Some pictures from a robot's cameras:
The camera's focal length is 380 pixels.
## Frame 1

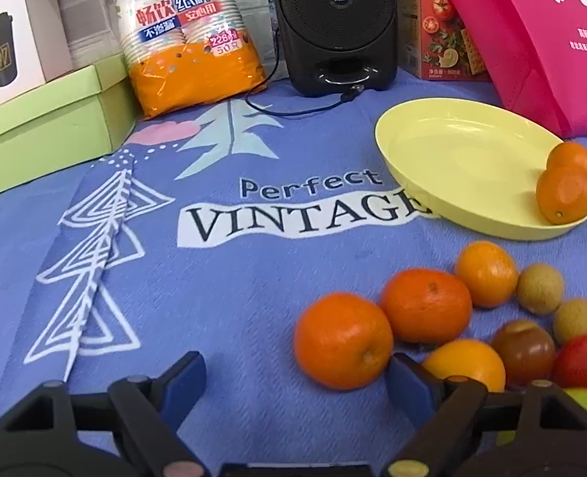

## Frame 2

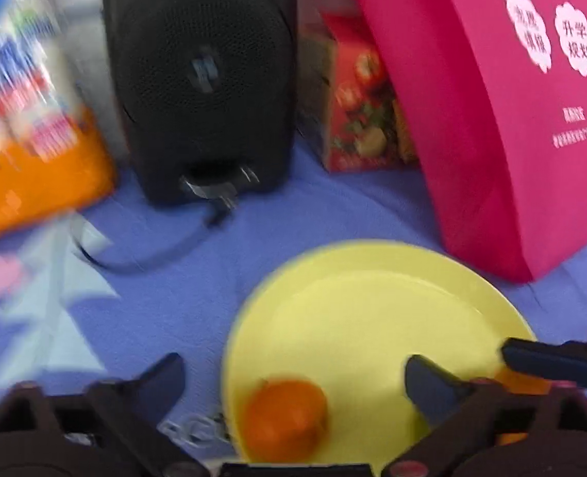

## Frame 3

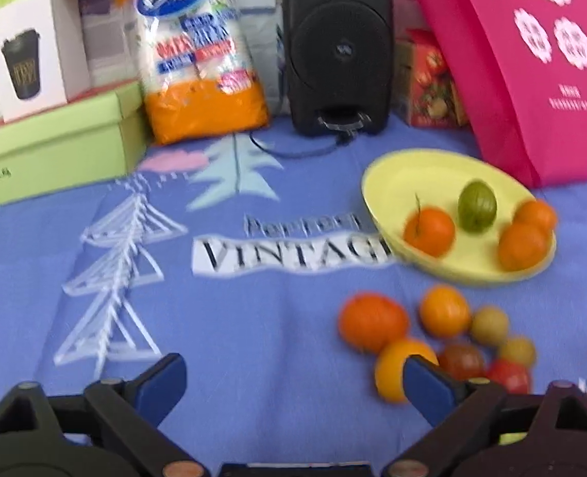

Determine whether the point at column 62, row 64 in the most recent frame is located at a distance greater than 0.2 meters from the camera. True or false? True.
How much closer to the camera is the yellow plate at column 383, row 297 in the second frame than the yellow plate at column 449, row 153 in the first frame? 0.053 meters.
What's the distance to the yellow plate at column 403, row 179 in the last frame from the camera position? 0.367 meters.
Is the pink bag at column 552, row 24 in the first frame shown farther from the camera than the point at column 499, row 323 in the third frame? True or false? True.
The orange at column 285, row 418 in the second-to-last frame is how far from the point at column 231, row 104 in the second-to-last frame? 0.195 meters.
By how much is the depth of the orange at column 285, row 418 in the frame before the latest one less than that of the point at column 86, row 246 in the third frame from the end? 0.089 meters.
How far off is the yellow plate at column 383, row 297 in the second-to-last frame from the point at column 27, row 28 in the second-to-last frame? 0.326 meters.
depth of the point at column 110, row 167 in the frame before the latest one 0.296 meters.
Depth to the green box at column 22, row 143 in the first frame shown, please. 0.316 meters.
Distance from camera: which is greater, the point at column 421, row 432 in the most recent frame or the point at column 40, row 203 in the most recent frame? The point at column 40, row 203 in the most recent frame.
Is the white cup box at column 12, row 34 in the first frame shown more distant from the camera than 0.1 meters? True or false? True.
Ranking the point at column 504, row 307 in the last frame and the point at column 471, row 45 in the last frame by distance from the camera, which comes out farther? The point at column 471, row 45 in the last frame.
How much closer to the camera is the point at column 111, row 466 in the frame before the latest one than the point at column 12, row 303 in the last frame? 0.188 meters.
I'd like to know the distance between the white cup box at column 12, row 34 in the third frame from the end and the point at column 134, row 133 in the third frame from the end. 0.196 meters.
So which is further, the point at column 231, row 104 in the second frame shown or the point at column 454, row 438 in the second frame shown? The point at column 231, row 104 in the second frame shown.
